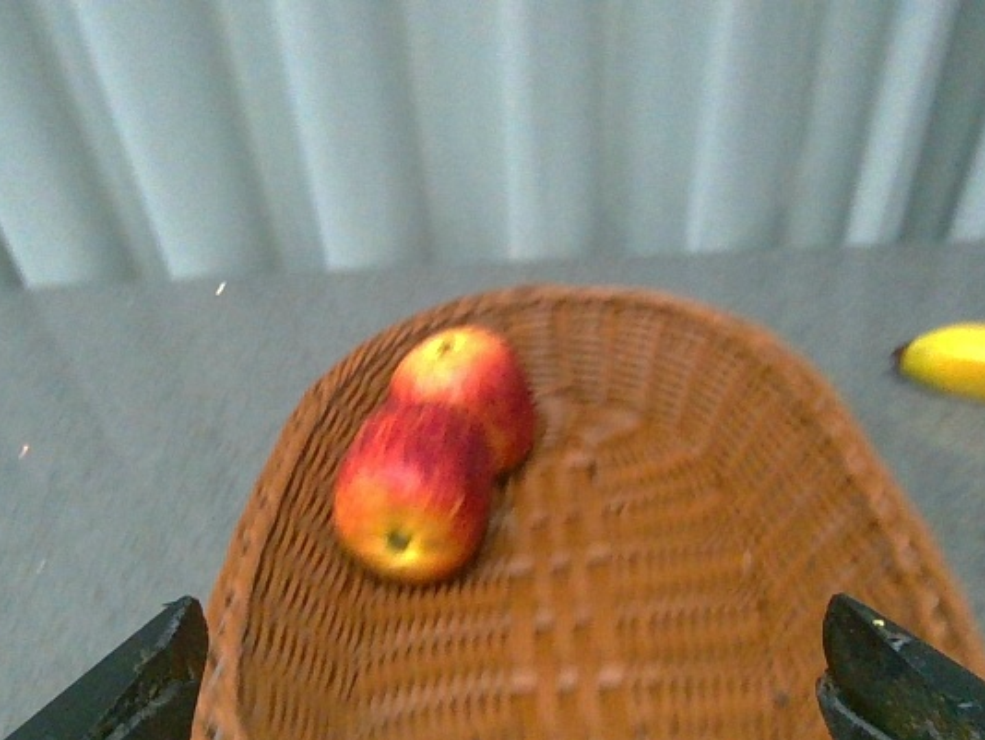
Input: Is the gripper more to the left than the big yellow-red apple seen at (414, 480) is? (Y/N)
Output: N
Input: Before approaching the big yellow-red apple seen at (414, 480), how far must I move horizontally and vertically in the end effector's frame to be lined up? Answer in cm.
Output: It's 1.7 cm to the left and 8.0 cm down in the gripper's frame.
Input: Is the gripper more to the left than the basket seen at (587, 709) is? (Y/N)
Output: Y
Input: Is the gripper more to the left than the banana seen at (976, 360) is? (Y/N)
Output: Y
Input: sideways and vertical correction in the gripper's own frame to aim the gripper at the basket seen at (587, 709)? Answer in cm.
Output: In the gripper's frame, pointing the fingers straight at the basket seen at (587, 709) calls for a shift of 4.5 cm to the right and 14.0 cm down.
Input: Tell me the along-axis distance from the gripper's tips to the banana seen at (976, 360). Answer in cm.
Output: 27.5 cm ahead.
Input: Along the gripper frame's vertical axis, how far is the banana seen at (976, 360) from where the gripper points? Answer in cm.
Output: For the arm to point straight at the banana seen at (976, 360), its up/down shift in the gripper's frame is 7.8 cm down.
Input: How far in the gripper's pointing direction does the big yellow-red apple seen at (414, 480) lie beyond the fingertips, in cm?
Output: 16.1 cm.
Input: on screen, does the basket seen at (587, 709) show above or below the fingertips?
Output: The basket seen at (587, 709) appears below the fingertips in the photo.
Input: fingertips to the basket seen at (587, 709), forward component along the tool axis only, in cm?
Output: Approx. 10.3 cm.
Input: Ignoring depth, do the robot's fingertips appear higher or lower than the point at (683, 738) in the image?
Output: In the image, the robot's fingertips appear higher than the point at (683, 738).
